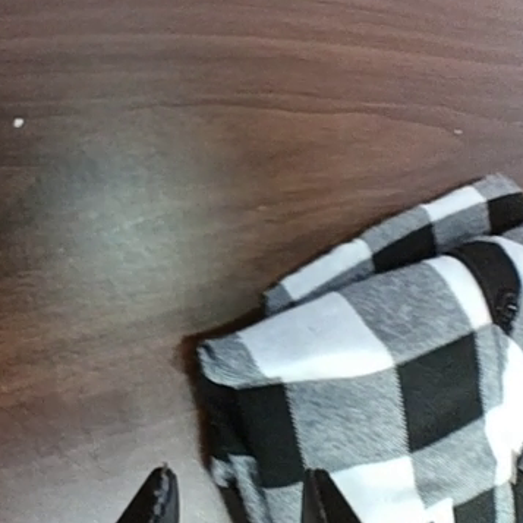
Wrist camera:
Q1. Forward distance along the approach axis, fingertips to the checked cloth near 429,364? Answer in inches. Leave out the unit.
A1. 2.6

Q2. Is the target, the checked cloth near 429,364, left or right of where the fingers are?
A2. right

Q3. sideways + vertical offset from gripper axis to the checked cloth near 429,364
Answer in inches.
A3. right: 2.7 and down: 0.8

